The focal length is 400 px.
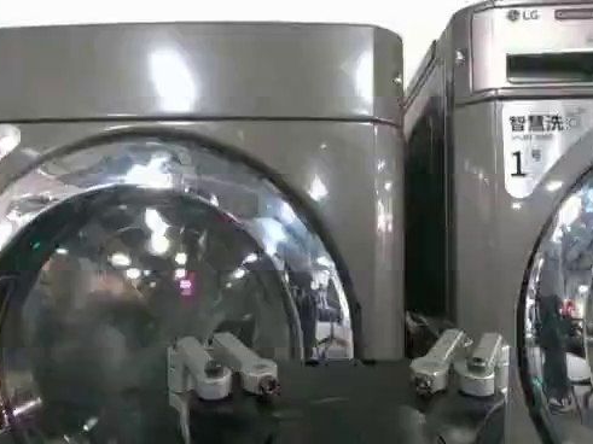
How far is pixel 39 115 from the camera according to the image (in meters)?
0.54

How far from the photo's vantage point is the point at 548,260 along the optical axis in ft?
1.75

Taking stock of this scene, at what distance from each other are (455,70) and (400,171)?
0.536ft

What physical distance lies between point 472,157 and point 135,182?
447mm

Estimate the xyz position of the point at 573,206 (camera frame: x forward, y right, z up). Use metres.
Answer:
(0.531, 0.388, 0.021)

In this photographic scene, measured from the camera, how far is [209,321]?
1.781 feet

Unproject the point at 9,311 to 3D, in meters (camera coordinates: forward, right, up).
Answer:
(0.540, -0.386, -0.121)

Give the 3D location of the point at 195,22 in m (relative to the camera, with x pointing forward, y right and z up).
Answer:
(0.541, -0.137, 0.271)

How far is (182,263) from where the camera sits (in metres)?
0.55

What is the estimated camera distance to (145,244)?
549 mm

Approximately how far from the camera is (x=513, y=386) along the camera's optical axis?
51.3 centimetres

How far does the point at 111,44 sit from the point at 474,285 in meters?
0.59

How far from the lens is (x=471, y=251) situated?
53.5cm

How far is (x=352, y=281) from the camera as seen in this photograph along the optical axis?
1.694 ft

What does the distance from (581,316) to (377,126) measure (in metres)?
0.39

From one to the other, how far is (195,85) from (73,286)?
1.056ft

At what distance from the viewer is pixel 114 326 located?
0.55 m

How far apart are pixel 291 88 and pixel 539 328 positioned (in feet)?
1.54
